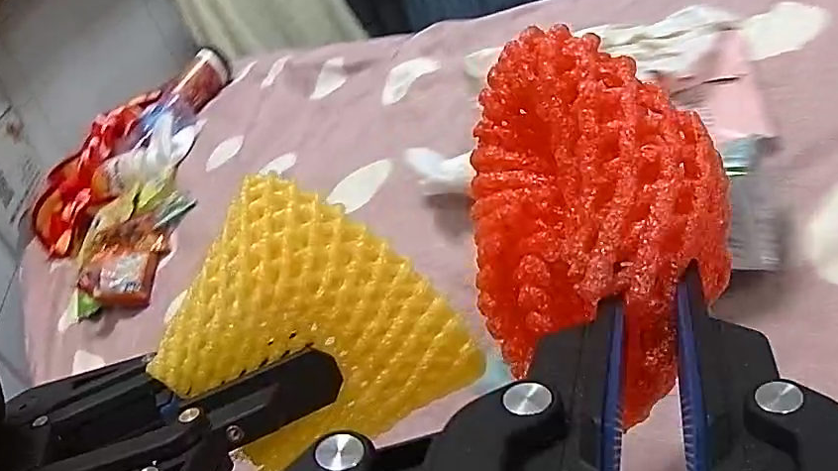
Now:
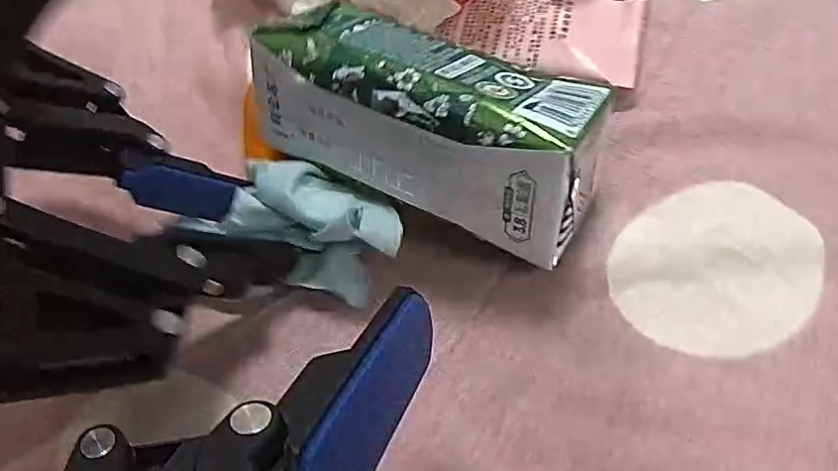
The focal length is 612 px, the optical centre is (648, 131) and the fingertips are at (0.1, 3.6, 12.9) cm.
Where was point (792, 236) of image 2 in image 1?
out of view
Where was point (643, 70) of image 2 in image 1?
[775, 121]
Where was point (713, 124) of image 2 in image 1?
out of view
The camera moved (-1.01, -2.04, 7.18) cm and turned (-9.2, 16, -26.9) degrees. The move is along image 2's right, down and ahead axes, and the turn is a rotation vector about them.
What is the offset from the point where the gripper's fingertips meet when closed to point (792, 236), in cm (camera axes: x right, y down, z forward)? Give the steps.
Same point in image 1: out of view, so can't triangulate
Depth by eye ≈ 20.8 cm
Right of the camera ≈ 5.1 cm
Down from the camera ≈ 3.7 cm
Offset = (right, down, depth) − fingertips = (5.1, 3.7, 20.8) − (0.1, 3.6, 12.9) = (5.0, 0.1, 7.9) cm
Between the fingers? no
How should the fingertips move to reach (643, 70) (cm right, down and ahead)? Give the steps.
Same point in image 1: (775, 121)
Lens distortion: small
Corrected for the turn = (775, 121) rotated by (9.2, -16, 26.9) degrees = (622, 45)
Parallax in y = 45 − 70 = -25 px
Pixels from centre = 45 − 131 = -86 px
Depth = (focal length × move down − pixels from centre × move ahead) / parallax = (612 × (-2.04) − (-86) × 7.18) / (-25) = (-1248.48 − (-617.48)) / (-25) = -631 / (-25) = 25.2 cm
Right of the camera = (x − centre x) × depth / focal length = (643 − 648) × 25.2 / 612 = -0.2 cm
Down from the camera = (y − centre y) × depth / focal length = (70 − 131) × 25.2 / 612 = -2.5 cm
Offset = (right, down, depth) − fingertips = (-0.2, -2.5, 25.2) − (0.1, 3.6, 12.9) = (-0.3, -6.1, 12.3) cm
Between the fingers? no
